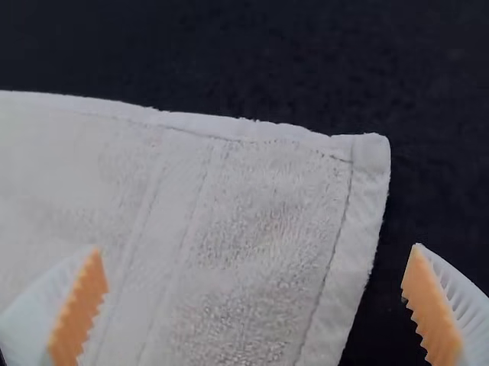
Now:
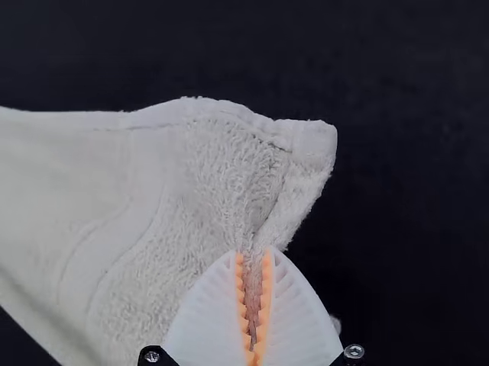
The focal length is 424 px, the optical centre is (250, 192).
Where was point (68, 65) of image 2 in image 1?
out of view
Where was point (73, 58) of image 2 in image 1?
out of view
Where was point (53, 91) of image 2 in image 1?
out of view
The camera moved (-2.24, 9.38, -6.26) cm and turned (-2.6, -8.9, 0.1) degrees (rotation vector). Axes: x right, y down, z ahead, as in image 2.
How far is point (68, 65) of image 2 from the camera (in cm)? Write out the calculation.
Match in image 1: out of view, so can't triangulate
Depth by eye ≈ 30.8 cm
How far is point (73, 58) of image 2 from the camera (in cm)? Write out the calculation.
Match in image 1: out of view, so can't triangulate
Depth by eye ≈ 30.8 cm
